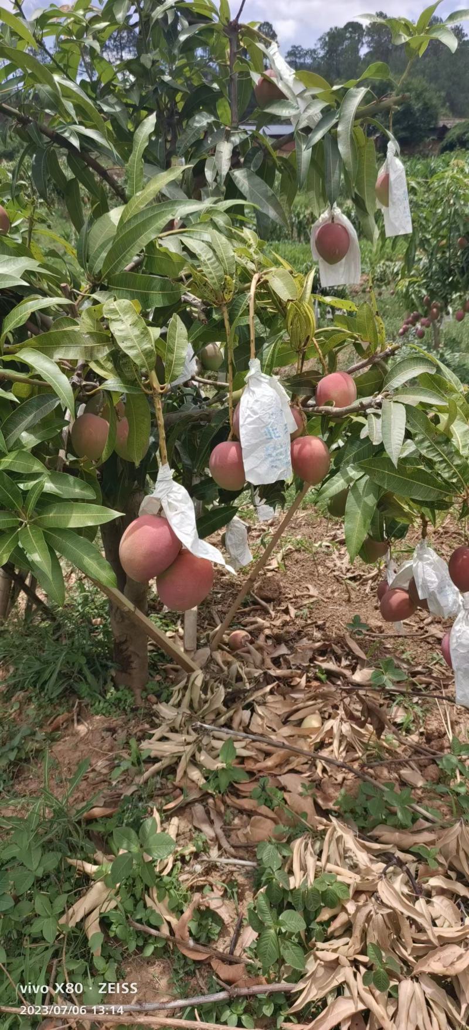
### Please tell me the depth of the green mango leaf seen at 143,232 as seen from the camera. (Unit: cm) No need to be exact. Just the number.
122

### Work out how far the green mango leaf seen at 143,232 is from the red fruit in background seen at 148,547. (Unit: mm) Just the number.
522

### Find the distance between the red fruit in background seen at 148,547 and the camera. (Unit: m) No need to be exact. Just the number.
1.10

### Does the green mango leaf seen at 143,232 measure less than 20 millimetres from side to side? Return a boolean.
False

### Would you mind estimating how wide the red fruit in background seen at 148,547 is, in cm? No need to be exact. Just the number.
8

